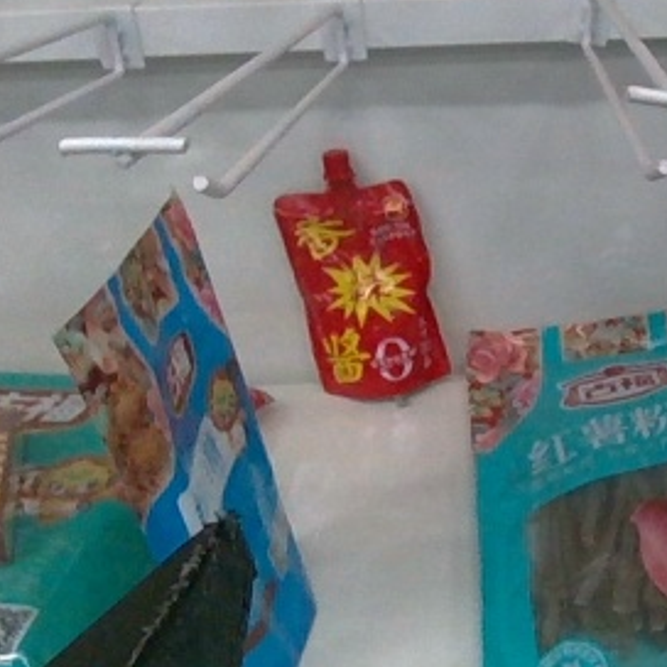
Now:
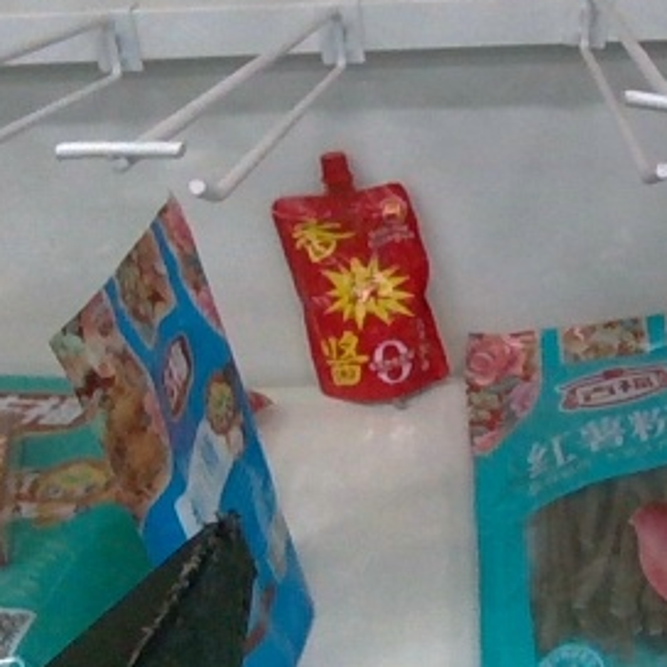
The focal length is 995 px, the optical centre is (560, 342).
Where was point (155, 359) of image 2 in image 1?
[158, 355]
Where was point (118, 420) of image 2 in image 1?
[122, 416]
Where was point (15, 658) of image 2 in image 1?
[19, 654]
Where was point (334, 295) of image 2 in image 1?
[336, 292]
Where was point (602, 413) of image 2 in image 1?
[603, 410]
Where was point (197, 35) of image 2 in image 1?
[199, 32]
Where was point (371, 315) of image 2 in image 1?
[373, 312]
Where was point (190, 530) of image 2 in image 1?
[192, 527]
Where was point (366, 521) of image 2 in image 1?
[368, 517]
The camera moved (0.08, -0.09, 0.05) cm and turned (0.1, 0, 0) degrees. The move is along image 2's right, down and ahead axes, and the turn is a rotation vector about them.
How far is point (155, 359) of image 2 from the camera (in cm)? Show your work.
Same point in image 1: (158, 355)
Lens distortion: small
Without the rotation = (158, 355) rotated by (-0.1, 0, 0) degrees = (158, 357)
Parallax in x = 158 − 155 = 3 px, too small to triangulate
Depth by eye ≈ 41.5 cm
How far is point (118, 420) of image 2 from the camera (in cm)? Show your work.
Same point in image 1: (122, 416)
Lens distortion: small
Without the rotation = (122, 416) rotated by (-0.1, 0, 0) degrees = (122, 418)
Parallax in x = 122 − 118 = 4 px, too small to triangulate
Depth by eye ≈ 38.8 cm
